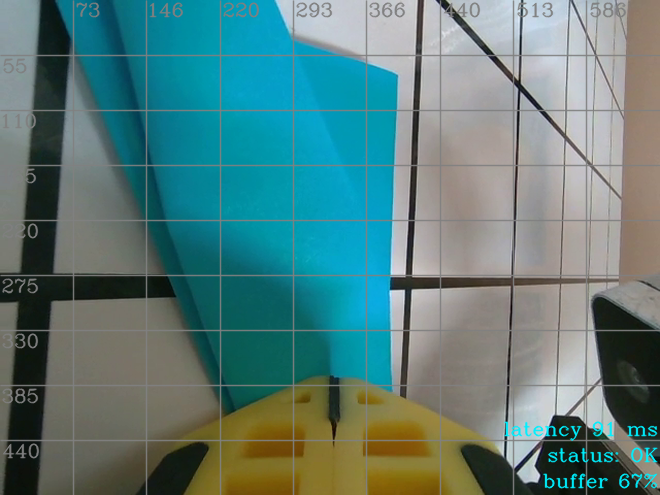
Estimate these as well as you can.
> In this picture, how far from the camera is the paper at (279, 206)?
8.2 cm
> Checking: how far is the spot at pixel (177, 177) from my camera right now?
6.9 cm
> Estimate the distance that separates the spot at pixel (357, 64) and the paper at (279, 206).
4.8 cm
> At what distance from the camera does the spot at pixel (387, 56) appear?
12.0 cm
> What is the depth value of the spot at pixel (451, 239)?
15.2 cm
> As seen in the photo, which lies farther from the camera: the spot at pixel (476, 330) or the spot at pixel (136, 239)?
the spot at pixel (476, 330)
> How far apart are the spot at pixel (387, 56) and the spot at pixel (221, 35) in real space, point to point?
6.3 cm
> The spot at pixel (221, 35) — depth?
7.2 cm
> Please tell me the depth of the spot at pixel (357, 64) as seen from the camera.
10.4 cm
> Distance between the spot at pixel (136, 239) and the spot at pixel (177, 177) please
1.2 cm
